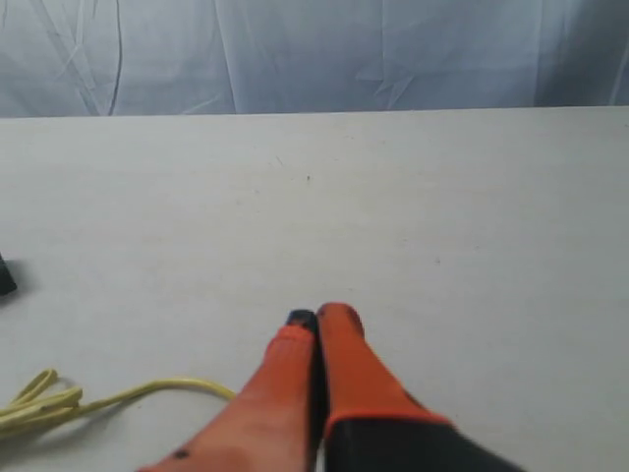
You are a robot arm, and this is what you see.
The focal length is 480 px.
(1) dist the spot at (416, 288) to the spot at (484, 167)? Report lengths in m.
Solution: 0.212 m
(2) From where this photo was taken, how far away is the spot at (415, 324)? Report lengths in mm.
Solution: 356 mm
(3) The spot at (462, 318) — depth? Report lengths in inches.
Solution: 14.1 in
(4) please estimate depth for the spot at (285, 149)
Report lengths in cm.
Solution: 61.0 cm
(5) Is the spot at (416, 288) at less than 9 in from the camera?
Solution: No
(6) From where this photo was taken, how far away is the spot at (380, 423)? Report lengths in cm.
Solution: 6.9 cm
